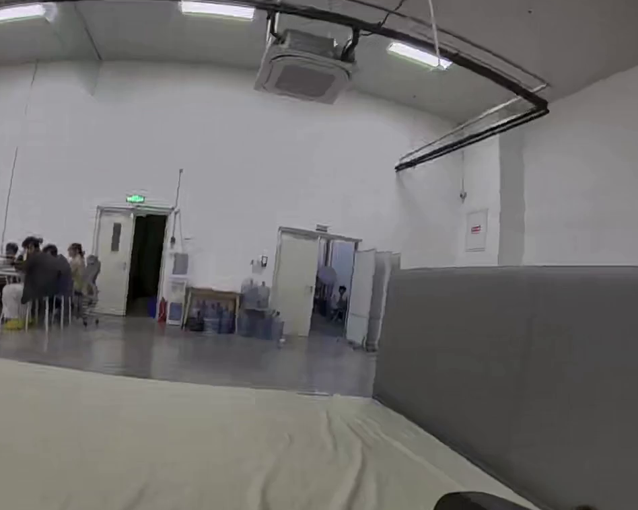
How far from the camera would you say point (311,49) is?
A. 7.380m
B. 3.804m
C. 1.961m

B. 3.804m

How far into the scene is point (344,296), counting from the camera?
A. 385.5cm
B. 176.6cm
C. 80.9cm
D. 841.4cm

D. 841.4cm

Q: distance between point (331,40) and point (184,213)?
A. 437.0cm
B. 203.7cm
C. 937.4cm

A. 437.0cm

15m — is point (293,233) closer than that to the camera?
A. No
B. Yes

B. Yes

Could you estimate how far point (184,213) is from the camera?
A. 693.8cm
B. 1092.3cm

A. 693.8cm

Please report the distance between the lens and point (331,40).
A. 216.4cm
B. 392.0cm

B. 392.0cm

